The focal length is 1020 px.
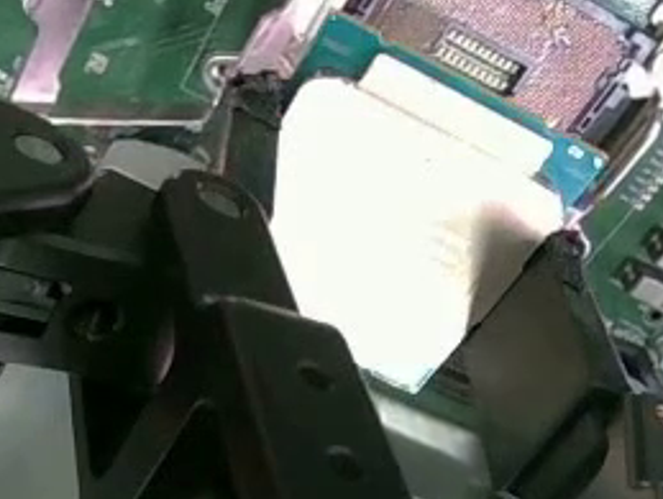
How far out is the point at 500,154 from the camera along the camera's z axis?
14.6cm

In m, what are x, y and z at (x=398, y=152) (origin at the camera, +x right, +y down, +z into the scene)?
(0.009, -0.014, 0.142)

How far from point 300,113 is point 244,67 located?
0.084 m

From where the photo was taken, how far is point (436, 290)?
0.156 metres

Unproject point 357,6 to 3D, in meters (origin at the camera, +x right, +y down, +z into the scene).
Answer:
(0.005, -0.051, 0.213)

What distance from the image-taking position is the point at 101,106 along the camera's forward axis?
9.06 inches

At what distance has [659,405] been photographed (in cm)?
12.5

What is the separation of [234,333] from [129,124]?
0.151 metres

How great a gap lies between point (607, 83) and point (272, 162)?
11.1 cm

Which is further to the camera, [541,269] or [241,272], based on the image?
[541,269]

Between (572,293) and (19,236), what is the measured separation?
0.258 ft

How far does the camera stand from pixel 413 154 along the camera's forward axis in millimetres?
143

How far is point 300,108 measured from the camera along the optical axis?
0.455ft

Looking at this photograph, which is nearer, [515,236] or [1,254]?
[1,254]

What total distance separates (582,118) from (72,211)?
0.486 ft

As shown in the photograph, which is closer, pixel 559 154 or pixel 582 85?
pixel 559 154

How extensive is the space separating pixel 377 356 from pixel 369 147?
0.039m

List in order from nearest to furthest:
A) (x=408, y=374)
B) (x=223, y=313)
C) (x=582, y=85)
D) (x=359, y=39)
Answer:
(x=223, y=313) < (x=359, y=39) < (x=408, y=374) < (x=582, y=85)

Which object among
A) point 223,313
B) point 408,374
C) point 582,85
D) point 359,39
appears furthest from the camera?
point 582,85

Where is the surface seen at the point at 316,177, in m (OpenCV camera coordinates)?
(-0.002, -0.010, 0.144)

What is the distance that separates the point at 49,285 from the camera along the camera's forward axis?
106mm

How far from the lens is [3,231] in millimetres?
98

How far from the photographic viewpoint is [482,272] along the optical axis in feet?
0.507
